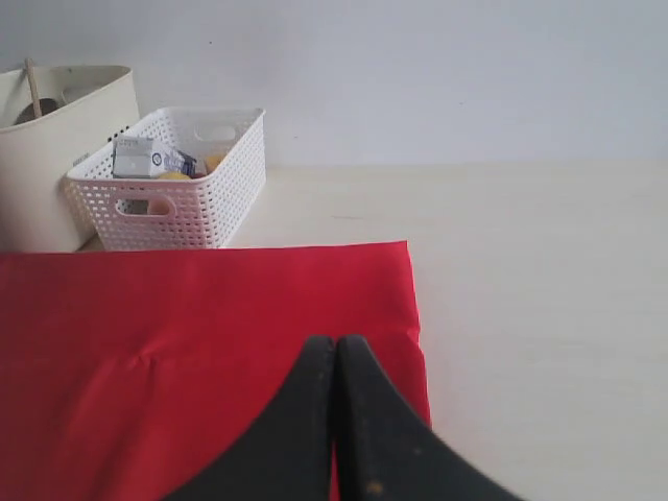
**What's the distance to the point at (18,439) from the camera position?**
Approx. 13.1 in

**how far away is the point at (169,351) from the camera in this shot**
Approx. 15.4 in

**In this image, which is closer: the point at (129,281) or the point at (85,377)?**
The point at (85,377)

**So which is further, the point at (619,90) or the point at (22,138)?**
The point at (619,90)

